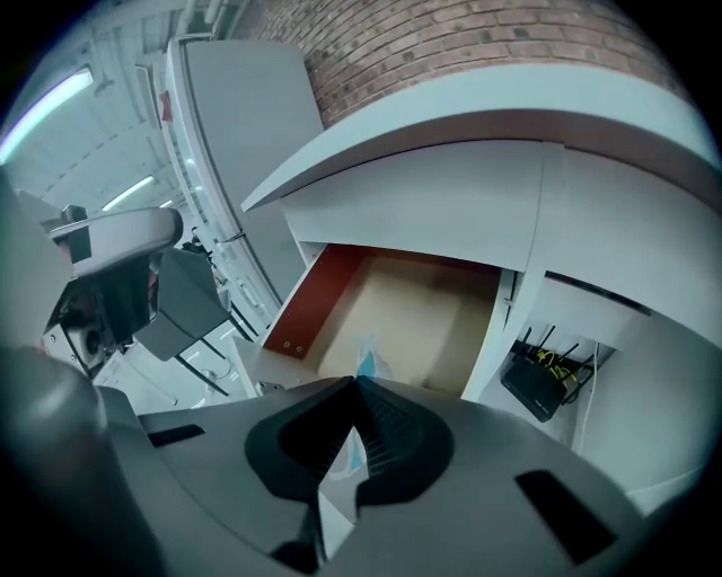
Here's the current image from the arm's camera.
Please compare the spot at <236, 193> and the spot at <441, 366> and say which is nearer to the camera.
The spot at <441, 366>, by the look of it.
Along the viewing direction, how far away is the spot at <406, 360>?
24.0cm, roughly.
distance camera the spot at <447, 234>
That's 10.6cm.
